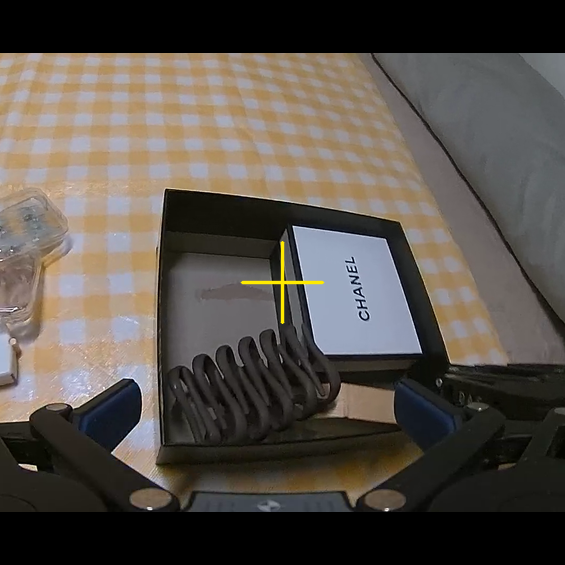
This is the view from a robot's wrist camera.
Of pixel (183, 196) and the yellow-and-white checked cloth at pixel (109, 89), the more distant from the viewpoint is the yellow-and-white checked cloth at pixel (109, 89).
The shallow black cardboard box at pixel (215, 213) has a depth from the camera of 29 centimeters.
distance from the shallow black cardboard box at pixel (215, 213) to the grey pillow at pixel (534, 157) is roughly 47 centimeters
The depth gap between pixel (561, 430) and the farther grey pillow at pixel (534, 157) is 40 centimeters.
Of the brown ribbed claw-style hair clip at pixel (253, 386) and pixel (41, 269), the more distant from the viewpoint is pixel (41, 269).
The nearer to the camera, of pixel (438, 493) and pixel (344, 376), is pixel (438, 493).
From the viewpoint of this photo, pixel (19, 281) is 24 centimeters away.
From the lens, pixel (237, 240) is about 31 centimeters away.
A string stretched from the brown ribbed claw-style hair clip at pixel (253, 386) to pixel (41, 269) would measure 19 centimeters.
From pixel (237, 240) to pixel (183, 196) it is 6 centimeters.
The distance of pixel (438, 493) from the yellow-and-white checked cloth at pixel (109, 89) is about 47 centimeters.
